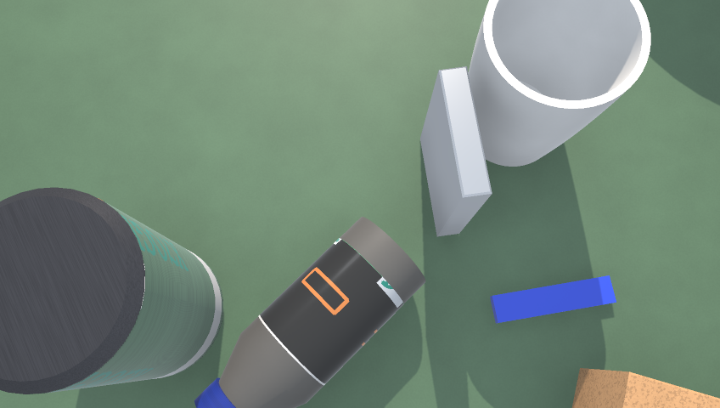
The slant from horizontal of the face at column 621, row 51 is 88°.
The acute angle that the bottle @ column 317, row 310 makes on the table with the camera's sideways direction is 45°.
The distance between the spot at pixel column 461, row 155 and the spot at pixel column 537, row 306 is 11 cm.
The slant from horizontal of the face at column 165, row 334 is 90°.
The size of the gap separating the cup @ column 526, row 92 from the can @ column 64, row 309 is 15 cm.
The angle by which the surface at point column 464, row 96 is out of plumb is 90°.
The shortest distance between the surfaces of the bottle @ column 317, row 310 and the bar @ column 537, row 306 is 4 cm.
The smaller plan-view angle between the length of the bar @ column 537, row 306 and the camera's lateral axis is 10°.
